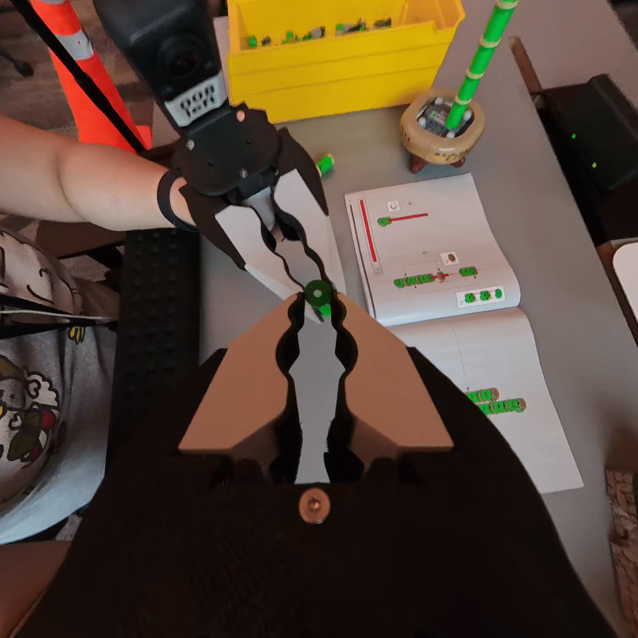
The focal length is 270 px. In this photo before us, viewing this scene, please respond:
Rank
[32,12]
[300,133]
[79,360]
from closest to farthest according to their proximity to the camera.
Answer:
[79,360] < [300,133] < [32,12]

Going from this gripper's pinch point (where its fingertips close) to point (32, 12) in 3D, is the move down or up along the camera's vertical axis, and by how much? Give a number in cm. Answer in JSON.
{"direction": "up", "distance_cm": 56.9}

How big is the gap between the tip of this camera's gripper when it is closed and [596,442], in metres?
0.347

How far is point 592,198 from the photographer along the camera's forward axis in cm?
35.0

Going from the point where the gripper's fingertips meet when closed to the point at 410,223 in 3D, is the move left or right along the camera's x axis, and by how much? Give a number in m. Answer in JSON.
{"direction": "right", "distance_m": 0.124}

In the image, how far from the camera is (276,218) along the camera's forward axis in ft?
0.730

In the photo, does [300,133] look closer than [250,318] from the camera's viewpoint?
No

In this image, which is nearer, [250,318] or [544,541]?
[544,541]

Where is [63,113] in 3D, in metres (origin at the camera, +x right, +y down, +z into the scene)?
(-1.342, -1.081, 1.405)

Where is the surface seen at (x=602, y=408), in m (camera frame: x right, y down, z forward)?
(0.303, 0.096, 0.286)

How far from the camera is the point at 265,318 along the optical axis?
4.41 inches

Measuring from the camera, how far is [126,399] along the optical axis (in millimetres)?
299

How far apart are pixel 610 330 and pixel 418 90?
1.312ft

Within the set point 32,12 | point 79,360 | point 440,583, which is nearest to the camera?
point 440,583

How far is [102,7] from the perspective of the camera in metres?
0.105

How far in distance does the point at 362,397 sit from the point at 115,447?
1.094 feet

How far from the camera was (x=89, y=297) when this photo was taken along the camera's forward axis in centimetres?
36.5

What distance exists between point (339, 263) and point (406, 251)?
192 millimetres

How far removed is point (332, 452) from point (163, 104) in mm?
319

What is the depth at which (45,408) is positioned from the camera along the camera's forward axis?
27.5 centimetres

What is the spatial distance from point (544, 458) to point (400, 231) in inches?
11.81

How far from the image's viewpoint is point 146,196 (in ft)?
0.997

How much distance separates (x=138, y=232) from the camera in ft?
1.158

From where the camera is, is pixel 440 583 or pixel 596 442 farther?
pixel 596 442

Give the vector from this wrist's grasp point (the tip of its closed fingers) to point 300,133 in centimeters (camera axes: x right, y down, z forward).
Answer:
(-2.7, -26.8, 25.2)

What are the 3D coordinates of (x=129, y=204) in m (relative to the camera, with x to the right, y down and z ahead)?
(-0.221, -0.133, 0.312)

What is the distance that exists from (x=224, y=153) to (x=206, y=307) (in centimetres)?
20.3
